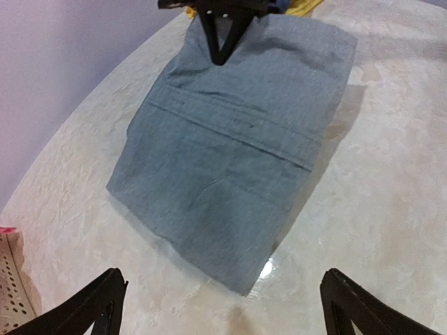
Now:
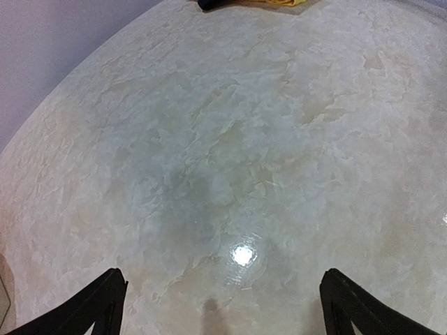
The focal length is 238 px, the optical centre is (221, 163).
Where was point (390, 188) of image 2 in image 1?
[389, 200]
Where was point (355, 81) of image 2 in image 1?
[354, 96]
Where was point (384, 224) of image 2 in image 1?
[384, 235]
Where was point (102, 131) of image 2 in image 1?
[118, 159]
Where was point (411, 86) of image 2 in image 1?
[409, 94]
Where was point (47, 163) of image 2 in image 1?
[68, 190]
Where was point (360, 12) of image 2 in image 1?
[356, 22]
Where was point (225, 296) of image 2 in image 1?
[238, 308]
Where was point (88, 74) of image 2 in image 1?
[100, 102]
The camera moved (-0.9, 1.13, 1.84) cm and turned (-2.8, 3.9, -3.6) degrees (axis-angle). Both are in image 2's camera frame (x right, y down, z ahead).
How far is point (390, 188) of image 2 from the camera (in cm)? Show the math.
Match in image 1: (389, 200)
Lens distortion: too large to triangulate
Depth by eye ≈ 16.9 cm
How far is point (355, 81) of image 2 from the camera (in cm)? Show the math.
Match in image 1: (354, 96)
Lens distortion: too large to triangulate
Depth by eye ≈ 23.1 cm
